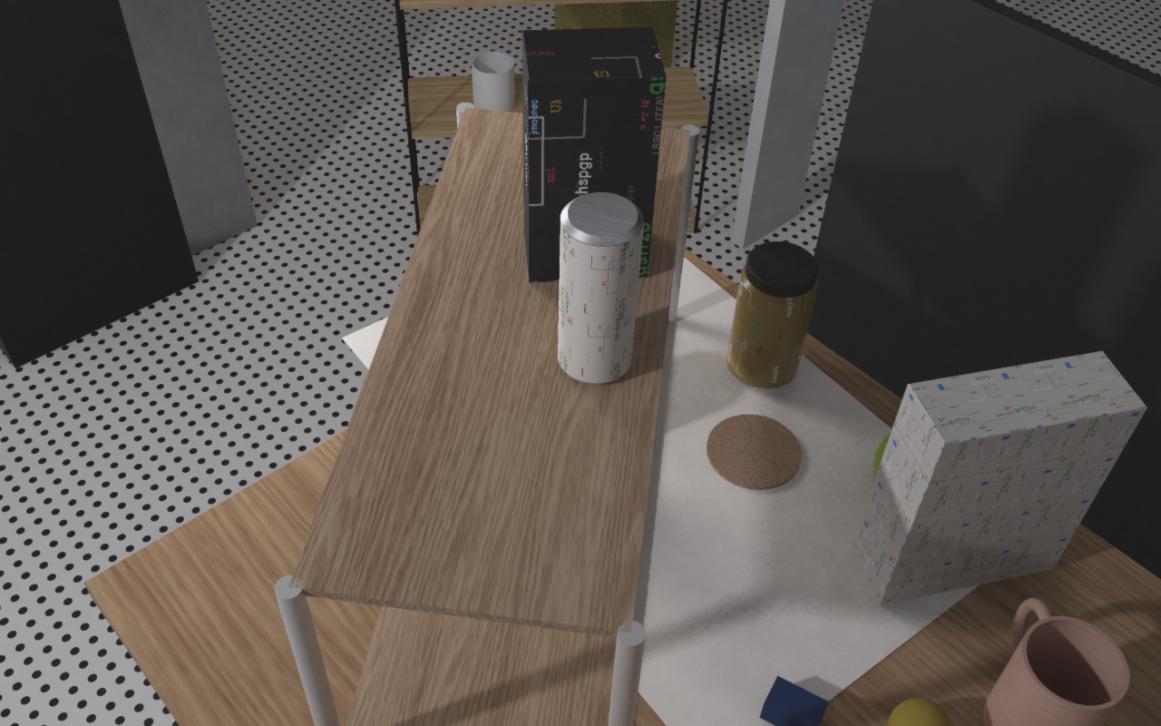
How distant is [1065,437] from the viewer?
0.832m

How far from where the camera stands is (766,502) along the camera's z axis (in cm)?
102.4

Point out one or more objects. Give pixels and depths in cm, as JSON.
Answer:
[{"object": "box", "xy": [991, 474], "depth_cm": 84.4}, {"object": "jar", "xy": [772, 314], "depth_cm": 104.3}]

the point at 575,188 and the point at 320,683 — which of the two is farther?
the point at 575,188

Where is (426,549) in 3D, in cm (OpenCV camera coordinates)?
(-9.5, 11.5, 69.6)

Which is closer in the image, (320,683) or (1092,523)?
(320,683)

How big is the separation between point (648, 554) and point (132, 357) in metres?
1.729

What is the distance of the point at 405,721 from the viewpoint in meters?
0.860

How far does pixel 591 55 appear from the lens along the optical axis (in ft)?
2.508

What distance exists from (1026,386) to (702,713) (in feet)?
1.150

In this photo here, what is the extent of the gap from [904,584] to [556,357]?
363 millimetres

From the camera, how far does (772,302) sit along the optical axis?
3.393 ft

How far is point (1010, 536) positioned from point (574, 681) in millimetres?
373

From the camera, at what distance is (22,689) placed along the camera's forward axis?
1850 millimetres

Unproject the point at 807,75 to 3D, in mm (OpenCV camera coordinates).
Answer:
(490, -619, 2435)

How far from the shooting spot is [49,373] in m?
2.339

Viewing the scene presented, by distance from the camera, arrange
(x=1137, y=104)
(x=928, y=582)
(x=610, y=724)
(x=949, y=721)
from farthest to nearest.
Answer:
(x=1137, y=104) > (x=928, y=582) > (x=949, y=721) > (x=610, y=724)

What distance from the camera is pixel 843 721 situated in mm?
879
